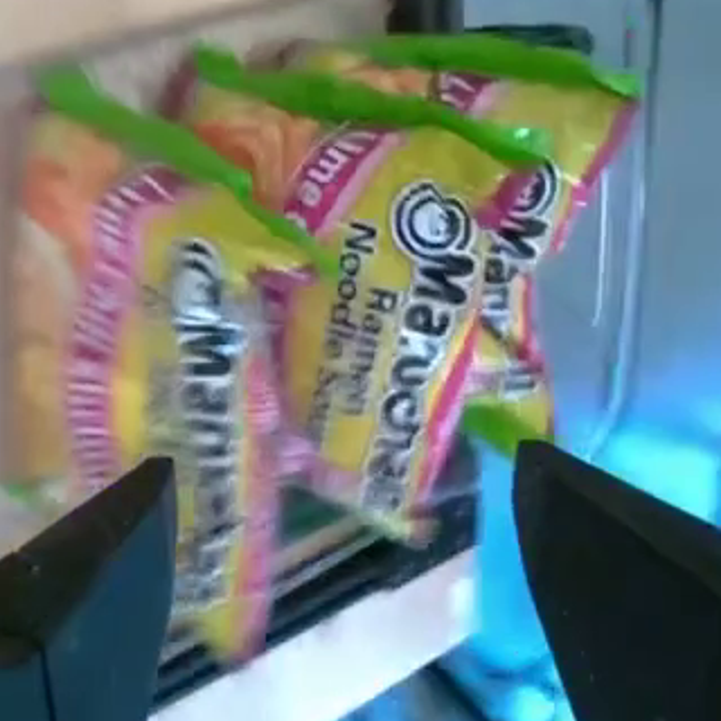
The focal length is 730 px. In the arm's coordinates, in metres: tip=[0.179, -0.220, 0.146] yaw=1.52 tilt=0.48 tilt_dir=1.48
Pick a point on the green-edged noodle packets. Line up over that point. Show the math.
Green-edged noodle packets: pixel (312, 352)
Where the gripper would land: (76, 271)
Gap right in the picture ≈ 0.044 m
Gap up in the picture ≈ -0.011 m
Picture right, in the arm's axes = (cos(yaw), sin(yaw)) = (cos(1.52), sin(1.52)) = (0.051, 0.999)
Picture up, in the arm's axes = (-sin(yaw), cos(yaw)) = (-0.999, 0.051)
Move = gap right × picture right + gap up × picture up = 0.044 × (0.051, 0.999) + (-0.011) × (-0.999, 0.051) = (0.013, 0.043) m
Target = tip + move = (0.179, -0.220) + (0.013, 0.043) = (0.192, -0.177) m
Length of the move = √(0.013² + 0.043²) = 0.045 m
Lined up to begin with (within 0.02 m)? 0.045 ≥ 0.02, so no
